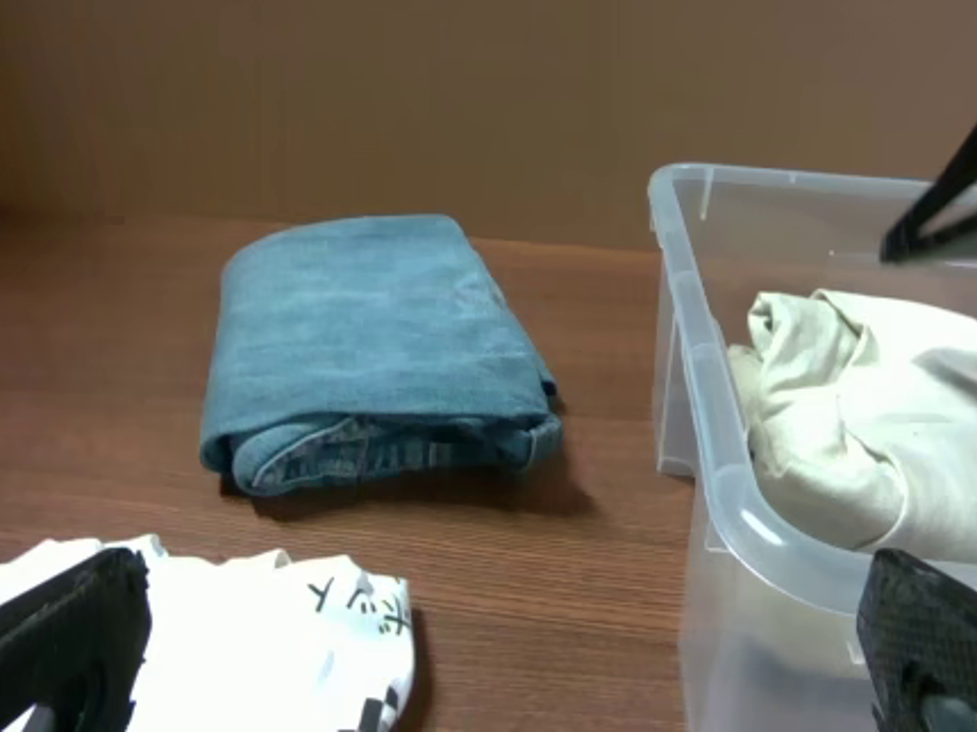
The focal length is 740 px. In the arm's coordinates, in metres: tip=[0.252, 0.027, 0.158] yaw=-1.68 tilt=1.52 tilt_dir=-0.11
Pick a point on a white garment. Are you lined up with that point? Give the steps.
White garment: at (278, 649)
Where the gripper would land if lowered straight down: below the image
Offset right in the image ≈ -0.072 m
Offset up in the image ≈ 0.093 m
Image right, in the arm's axes = (cos(yaw), sin(yaw)) = (cos(-1.68), sin(-1.68)) = (-0.109, -0.994)
Image up, in the arm's axes = (-sin(yaw), cos(yaw)) = (0.994, -0.109)
Move = offset right × image right + offset up × image up = -0.072 × (-0.109, -0.994) + 0.093 × (0.994, -0.109) = (0.100, 0.061) m
Target = tip + move = (0.252, 0.027) + (0.100, 0.061) = (0.352, 0.088) m
Length of the move = √(0.100² + 0.061²) = 0.117 m
Lined up (within 0.02 m)? 0.117 ≥ 0.02, so no
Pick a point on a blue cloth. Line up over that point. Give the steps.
Blue cloth: at (380, 376)
Where the gripper would land if lowered straight down: below the image
Offset right in the image ≈ -0.058 m
Offset up in the image ≈ 0.230 m
Image right, in the arm's axes = (cos(yaw), sin(yaw)) = (cos(-1.68), sin(-1.68)) = (-0.109, -0.994)
Image up, in the arm's axes = (-sin(yaw), cos(yaw)) = (0.994, -0.109)
Move = offset right × image right + offset up × image up = -0.058 × (-0.109, -0.994) + 0.230 × (0.994, -0.109) = (0.235, 0.033) m
Target = tip + move = (0.252, 0.027) + (0.235, 0.033) = (0.487, 0.060) m
Length of the move = √(0.235² + 0.033²) = 0.237 m
Lined up before moving (within 0.02 m)? 0.237 ≥ 0.02, so no
